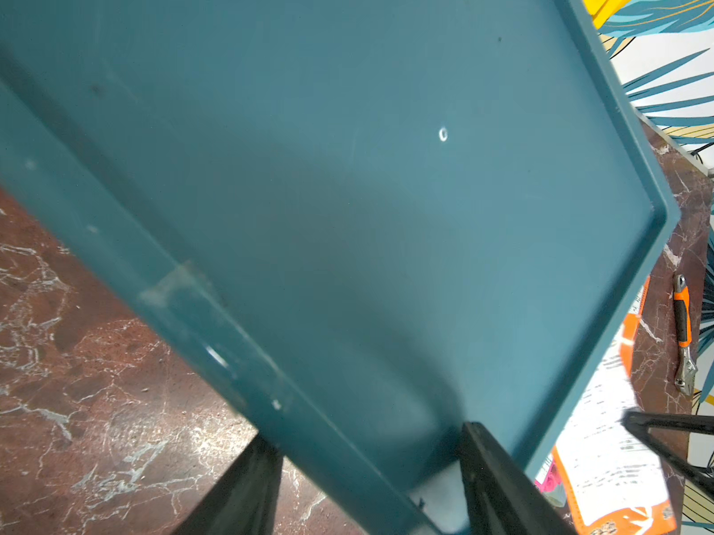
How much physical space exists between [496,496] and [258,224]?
0.083 meters

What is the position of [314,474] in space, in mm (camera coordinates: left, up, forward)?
(10, -48, 75)

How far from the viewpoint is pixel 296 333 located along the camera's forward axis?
0.262 feet

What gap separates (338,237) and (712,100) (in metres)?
0.768

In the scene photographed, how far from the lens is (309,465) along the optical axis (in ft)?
0.246

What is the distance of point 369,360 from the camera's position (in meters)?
0.088

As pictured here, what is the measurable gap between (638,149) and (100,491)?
421 mm

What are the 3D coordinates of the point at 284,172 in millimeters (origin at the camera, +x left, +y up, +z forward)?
(19, 23, 79)

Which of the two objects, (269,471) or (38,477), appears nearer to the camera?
(269,471)

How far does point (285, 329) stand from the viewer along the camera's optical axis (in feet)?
0.258

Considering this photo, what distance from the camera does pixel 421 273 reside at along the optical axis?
0.097 metres

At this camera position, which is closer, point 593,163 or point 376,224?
point 376,224

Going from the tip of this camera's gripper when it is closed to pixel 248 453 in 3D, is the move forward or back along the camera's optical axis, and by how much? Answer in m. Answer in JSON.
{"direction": "back", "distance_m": 0.017}

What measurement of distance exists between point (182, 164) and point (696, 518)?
0.931 metres

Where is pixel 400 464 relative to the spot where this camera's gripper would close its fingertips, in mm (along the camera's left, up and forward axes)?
(-9, -5, -6)

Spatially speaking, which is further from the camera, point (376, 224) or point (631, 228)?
point (631, 228)

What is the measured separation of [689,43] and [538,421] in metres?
0.631

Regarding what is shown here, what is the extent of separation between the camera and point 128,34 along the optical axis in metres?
0.065

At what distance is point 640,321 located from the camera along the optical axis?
19.33 inches

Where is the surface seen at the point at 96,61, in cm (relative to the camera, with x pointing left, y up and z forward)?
(5.2, 3.9, 6.2)

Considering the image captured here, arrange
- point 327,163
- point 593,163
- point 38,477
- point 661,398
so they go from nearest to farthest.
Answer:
point 327,163, point 593,163, point 38,477, point 661,398

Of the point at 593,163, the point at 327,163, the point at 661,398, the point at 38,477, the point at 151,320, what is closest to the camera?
the point at 151,320

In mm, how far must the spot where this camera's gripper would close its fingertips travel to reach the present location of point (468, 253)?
66

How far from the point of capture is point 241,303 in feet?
0.243

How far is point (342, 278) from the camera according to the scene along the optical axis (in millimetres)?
86

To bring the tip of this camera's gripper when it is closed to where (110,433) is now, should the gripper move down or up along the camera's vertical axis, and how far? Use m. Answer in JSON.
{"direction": "down", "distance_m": 0.074}

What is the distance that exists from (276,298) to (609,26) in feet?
2.045
